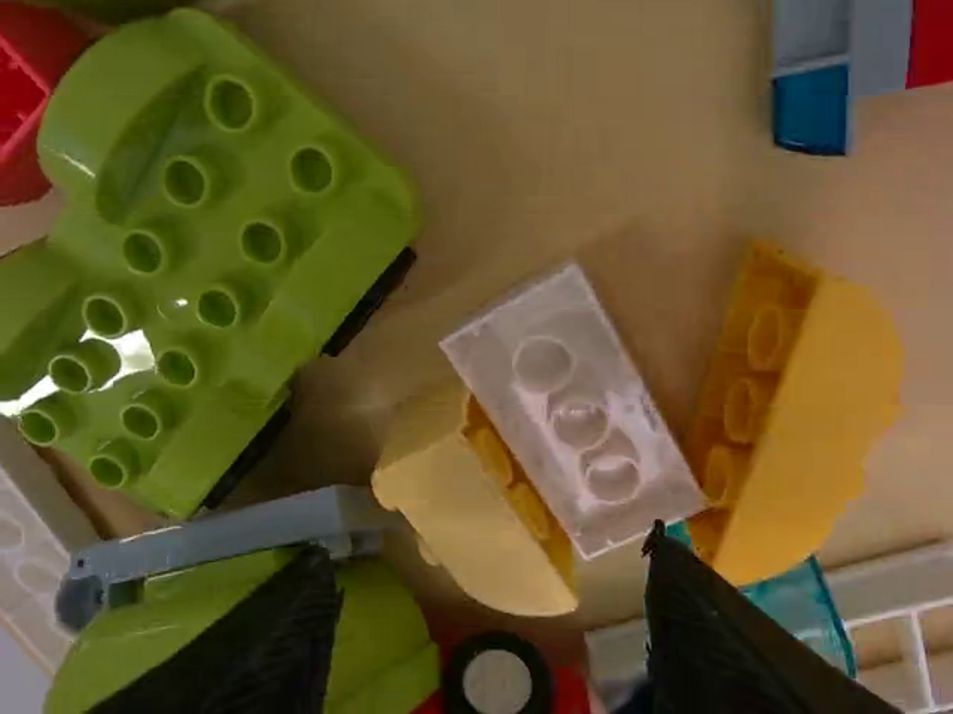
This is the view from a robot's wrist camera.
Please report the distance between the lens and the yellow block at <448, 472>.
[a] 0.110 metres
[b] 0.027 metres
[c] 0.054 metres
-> a
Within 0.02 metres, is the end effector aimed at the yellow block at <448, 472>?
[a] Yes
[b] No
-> a
